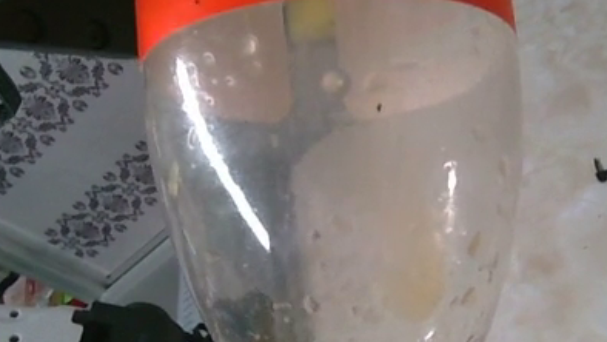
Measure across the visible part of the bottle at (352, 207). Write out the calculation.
Physical span: about 4.6 cm
Edges: (168, 221), (515, 196)
Span in the image = sqrt((515 - 168)^2 + (221 - 196)^2) = 348 px
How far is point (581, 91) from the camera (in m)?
0.422
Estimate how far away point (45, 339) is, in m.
0.381
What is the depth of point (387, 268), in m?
0.072
